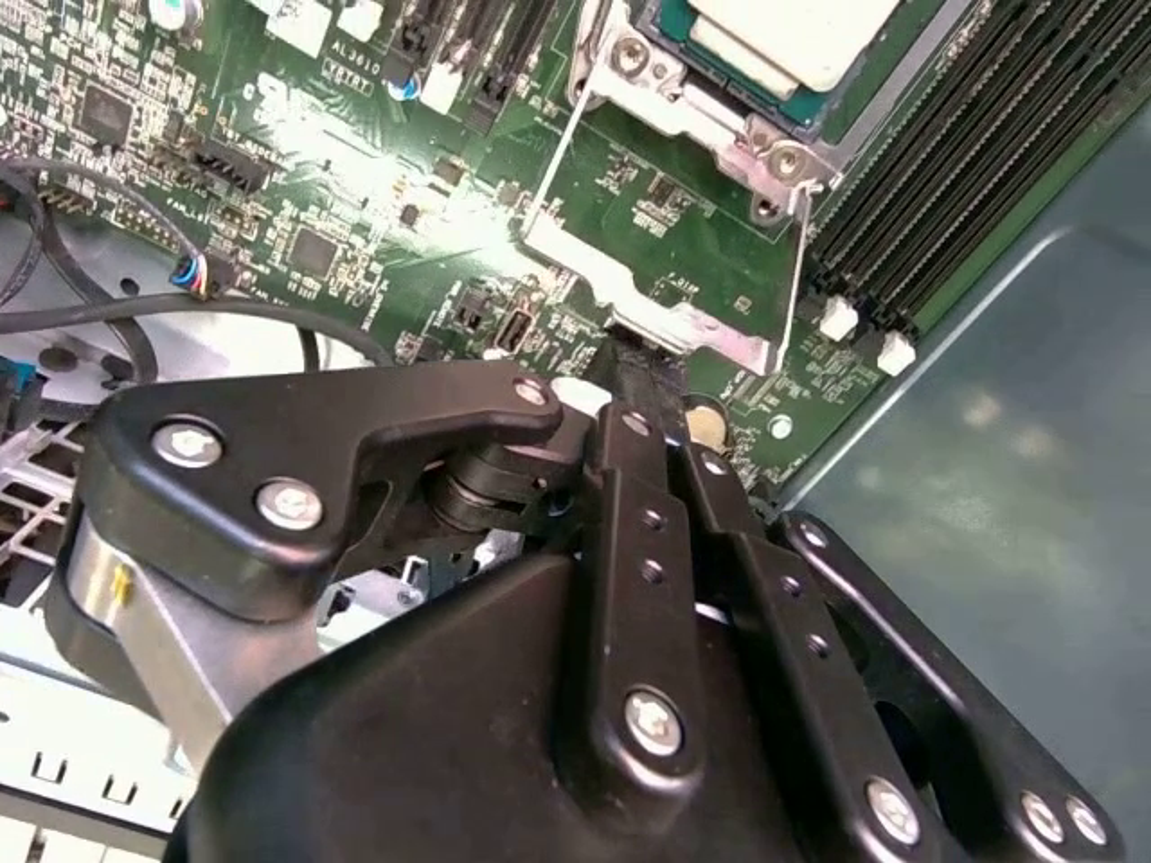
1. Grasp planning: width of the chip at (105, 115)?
About 12 mm
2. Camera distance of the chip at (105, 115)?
About 179 mm
